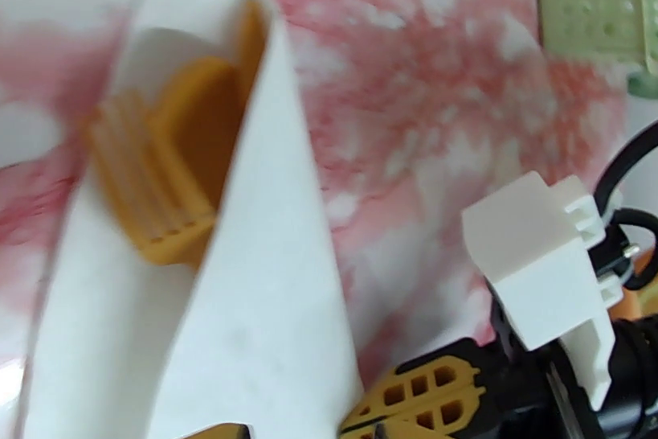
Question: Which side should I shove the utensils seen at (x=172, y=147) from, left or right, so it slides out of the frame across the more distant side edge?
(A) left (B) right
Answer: A

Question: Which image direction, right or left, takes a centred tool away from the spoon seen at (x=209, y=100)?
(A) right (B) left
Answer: A

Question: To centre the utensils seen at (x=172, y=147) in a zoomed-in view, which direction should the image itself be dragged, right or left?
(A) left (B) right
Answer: B

